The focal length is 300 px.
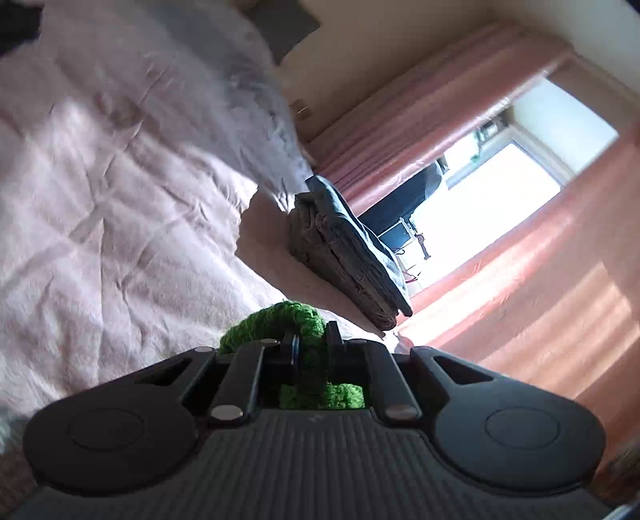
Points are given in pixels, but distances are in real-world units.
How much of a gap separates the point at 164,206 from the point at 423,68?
2.109 meters

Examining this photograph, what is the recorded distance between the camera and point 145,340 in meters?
0.163

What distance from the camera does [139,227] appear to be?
22.2cm

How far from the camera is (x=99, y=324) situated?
13.8 centimetres

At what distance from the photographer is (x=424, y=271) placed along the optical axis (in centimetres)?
201.5

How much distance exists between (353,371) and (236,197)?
15.02 inches

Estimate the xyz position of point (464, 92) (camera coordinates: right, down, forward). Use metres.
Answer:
(0.897, -1.012, 1.465)

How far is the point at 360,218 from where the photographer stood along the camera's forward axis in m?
1.956

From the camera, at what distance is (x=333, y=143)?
1896 mm

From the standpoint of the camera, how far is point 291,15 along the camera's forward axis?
1295 mm

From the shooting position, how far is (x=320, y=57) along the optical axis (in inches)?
63.74

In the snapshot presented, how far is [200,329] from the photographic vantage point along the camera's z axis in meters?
0.215

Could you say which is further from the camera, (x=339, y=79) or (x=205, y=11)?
(x=339, y=79)

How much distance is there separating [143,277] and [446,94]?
6.286 feet

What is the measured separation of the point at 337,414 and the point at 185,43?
111.9cm

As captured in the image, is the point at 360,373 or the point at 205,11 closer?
the point at 360,373

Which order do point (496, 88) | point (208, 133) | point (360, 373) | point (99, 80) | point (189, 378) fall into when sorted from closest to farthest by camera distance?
point (189, 378), point (360, 373), point (99, 80), point (208, 133), point (496, 88)

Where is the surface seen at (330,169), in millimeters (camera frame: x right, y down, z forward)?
(86, -534, 1734)

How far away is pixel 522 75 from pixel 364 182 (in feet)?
4.267

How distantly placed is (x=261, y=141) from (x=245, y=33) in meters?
0.794

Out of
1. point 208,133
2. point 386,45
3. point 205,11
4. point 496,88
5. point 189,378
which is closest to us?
point 189,378

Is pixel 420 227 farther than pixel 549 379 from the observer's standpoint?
Yes

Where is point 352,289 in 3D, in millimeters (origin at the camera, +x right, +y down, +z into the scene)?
(67, 54, 558)
